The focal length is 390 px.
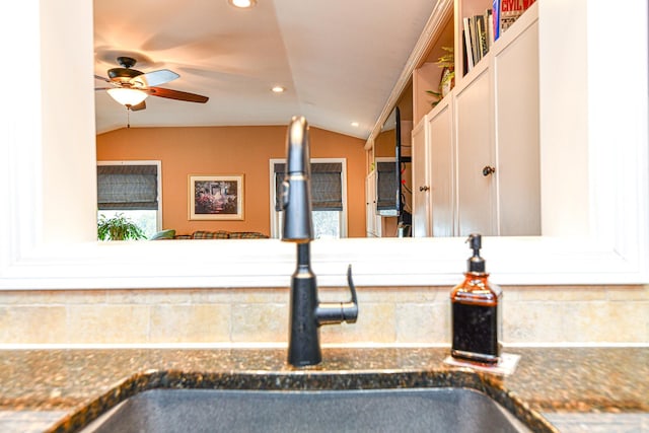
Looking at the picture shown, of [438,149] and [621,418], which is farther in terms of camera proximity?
[438,149]

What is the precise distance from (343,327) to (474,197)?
0.92m

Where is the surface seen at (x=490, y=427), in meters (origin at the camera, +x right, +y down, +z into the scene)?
(0.23, 0.29, 0.54)

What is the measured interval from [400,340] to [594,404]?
0.29 meters

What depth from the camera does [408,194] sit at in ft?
10.9

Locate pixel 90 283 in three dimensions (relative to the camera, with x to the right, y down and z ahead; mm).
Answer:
(-406, 116, 684)

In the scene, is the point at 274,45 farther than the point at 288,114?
No

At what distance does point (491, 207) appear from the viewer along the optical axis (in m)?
1.23

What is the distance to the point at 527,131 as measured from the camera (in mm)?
1002

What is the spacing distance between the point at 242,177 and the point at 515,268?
20.0 ft

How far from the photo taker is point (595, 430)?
424 mm

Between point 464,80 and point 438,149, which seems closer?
point 464,80

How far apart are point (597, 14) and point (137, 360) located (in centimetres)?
95

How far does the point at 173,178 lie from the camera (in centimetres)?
652

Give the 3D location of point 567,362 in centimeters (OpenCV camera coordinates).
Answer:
(38, 23, 61)

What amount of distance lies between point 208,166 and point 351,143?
2.41 m

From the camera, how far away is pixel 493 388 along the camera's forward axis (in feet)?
1.78

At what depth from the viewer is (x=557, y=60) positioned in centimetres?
74

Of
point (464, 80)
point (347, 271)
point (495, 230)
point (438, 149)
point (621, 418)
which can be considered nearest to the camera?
point (621, 418)

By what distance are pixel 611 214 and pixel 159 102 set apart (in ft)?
18.0

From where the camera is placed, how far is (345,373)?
1.92 ft

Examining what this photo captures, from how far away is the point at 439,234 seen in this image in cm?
199

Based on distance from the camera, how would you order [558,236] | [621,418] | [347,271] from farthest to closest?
1. [558,236]
2. [347,271]
3. [621,418]
